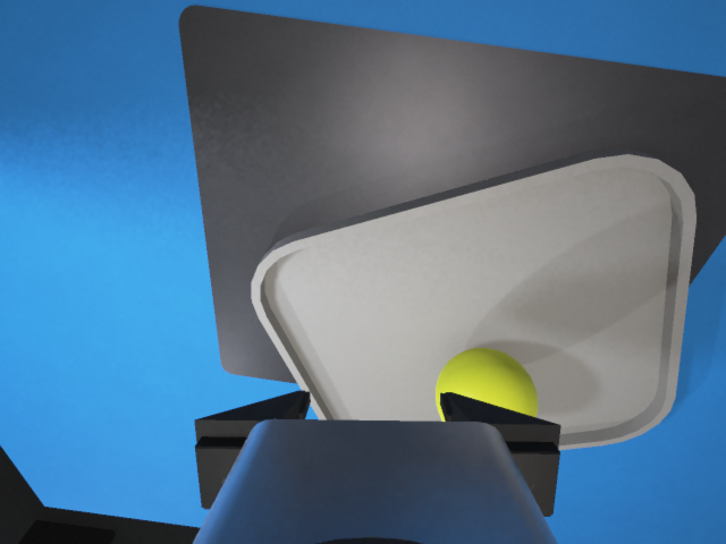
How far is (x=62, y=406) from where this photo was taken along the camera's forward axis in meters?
0.399

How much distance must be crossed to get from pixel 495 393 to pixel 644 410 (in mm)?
177

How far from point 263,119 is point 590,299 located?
0.251m

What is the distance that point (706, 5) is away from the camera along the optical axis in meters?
0.181

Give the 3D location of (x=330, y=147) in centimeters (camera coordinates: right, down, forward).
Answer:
(-2.0, -7.6, 23.2)

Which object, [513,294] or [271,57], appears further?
[513,294]

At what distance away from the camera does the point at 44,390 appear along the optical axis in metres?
0.387

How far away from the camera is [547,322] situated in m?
0.284

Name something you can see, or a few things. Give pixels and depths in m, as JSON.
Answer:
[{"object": "tray", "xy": [497, 286], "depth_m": 0.271}, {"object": "ball", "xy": [489, 381], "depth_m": 0.252}]

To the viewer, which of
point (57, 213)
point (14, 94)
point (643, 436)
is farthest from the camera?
point (643, 436)

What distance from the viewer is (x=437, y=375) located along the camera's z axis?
0.324 metres

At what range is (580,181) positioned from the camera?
8.94 inches

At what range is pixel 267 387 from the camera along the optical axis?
0.355 m

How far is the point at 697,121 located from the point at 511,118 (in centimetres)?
9.9

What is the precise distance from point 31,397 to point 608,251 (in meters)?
0.547

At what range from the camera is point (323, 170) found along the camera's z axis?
0.240 metres

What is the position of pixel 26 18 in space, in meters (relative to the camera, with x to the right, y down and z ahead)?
(-0.185, -0.139, 0.209)
